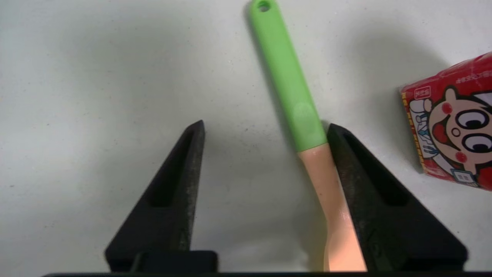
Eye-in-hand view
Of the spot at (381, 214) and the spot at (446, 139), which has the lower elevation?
The spot at (446, 139) is lower.
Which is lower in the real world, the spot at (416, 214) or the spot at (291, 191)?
The spot at (291, 191) is lower.
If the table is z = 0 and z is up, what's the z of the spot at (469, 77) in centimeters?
Its height is 4.1 centimetres.
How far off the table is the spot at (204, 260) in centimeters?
It's 7.0 centimetres up.
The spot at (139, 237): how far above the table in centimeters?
Its height is 6.2 centimetres.
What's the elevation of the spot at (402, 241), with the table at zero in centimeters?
Its height is 6.3 centimetres.
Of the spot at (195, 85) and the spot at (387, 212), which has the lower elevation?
It's the spot at (195, 85).
